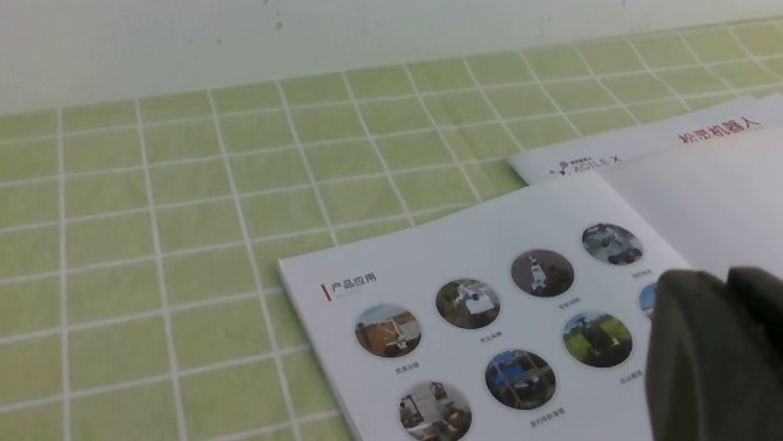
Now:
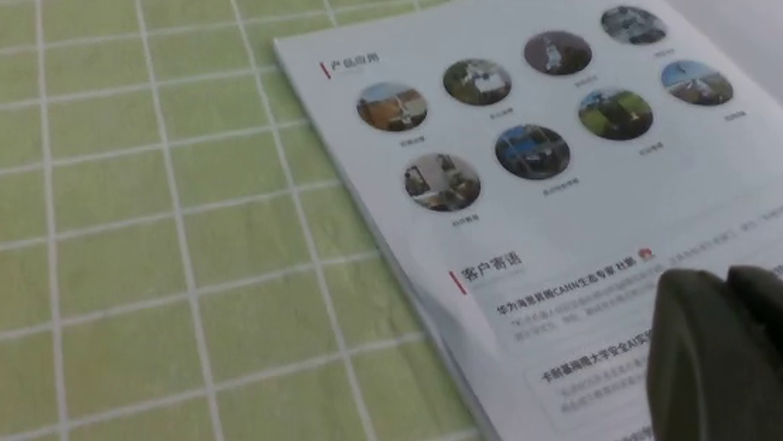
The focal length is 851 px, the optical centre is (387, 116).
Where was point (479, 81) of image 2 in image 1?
[470, 302]
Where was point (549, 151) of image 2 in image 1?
[536, 378]
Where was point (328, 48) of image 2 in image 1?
[329, 268]
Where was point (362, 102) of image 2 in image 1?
[360, 326]
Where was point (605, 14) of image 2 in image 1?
[585, 232]
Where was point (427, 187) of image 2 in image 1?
[421, 418]
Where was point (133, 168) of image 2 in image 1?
[145, 401]
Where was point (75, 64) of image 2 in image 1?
[94, 290]
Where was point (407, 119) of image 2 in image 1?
[402, 344]
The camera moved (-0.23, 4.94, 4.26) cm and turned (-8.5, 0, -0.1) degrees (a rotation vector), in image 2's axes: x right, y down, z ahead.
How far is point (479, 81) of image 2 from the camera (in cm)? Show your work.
Match in image 1: (470, 302)
Lens distortion: small
With the camera's turn undone = (470, 302) rotated by (8.5, 0, 0.1) degrees = (468, 173)
Disparity in y = 173 - 81 = 92 px
Pixels from centre = 173 - 116 = 57 px
Depth = (focal length · move down - pixels from centre · move ahead) / disparity = (851 · 4.94 - 57 · 4.26) / 92 = (4203.94 - 242.82) / 92 = 3961.12 / 92 = 43.1 cm
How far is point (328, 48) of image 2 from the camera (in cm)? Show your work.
Match in image 1: (329, 268)
Lens distortion: small
With the camera's turn undone = (329, 268) rotated by (8.5, 0, 0.1) degrees = (330, 140)
Disparity in y = 140 - 48 = 92 px
Pixels from centre = 140 - 116 = 24 px
Depth = (focal length · move down - pixels from centre · move ahead) / disparity = (851 · 4.94 - 24 · 4.26) / 92 = (4203.94 - 102.24) / 92 = 4101.7 / 92 = 44.6 cm
